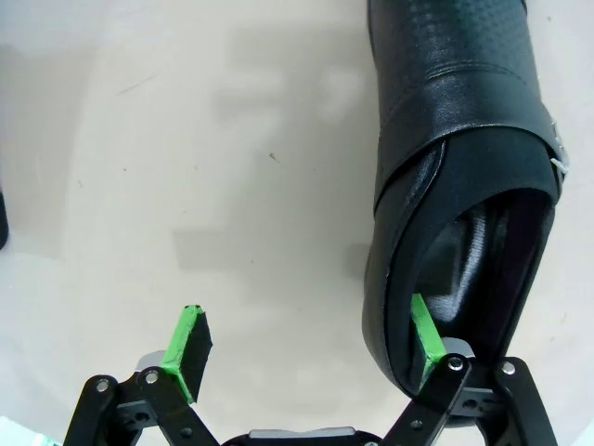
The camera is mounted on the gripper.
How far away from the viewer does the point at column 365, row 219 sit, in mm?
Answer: 188 mm
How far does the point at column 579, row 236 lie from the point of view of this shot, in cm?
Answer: 18.9 cm
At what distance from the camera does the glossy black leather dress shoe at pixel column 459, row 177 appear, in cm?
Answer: 8.3 cm
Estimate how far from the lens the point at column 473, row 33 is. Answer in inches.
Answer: 3.6 in
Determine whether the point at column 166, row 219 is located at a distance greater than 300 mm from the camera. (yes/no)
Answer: no
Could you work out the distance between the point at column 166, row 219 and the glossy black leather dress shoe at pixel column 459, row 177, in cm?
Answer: 16.3 cm
